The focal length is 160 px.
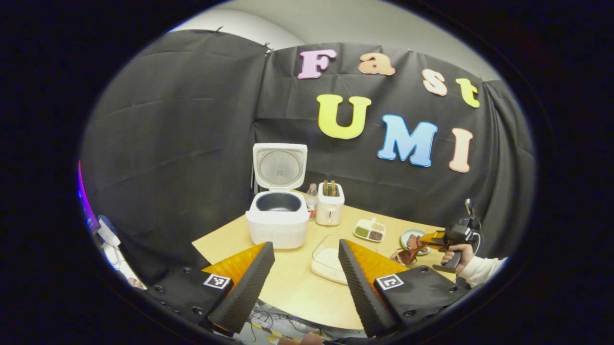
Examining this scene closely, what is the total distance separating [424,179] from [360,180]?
0.468 metres

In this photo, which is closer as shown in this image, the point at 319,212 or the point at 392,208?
the point at 319,212

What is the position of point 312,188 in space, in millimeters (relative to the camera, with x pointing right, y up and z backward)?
(20, -77, -795)

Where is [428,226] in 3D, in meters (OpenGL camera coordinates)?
(0.823, -0.395, -0.749)

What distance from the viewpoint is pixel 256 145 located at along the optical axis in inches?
27.10

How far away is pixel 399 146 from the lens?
825mm

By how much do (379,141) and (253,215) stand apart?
0.849 m

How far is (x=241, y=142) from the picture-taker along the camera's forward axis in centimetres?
112.6

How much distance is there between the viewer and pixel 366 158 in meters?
0.949

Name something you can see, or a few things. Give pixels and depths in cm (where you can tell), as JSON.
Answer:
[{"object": "wooden spoon", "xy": [407, 255]}, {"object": "small bottle", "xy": [312, 201], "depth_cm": 79.4}, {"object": "white rice cooker", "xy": [278, 221], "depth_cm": 53.3}, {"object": "wooden table", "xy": [288, 287], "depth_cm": 40.4}, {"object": "white toaster", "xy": [329, 211], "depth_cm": 75.6}]

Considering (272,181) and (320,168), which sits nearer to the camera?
(272,181)

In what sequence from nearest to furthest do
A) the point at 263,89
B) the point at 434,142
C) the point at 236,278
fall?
the point at 236,278 < the point at 434,142 < the point at 263,89

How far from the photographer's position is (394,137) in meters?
0.820

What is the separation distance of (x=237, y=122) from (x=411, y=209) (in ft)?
4.939

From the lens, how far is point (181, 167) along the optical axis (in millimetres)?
713

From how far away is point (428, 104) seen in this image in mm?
636

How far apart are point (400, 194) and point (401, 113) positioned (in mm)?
610

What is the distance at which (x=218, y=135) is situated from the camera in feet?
3.042
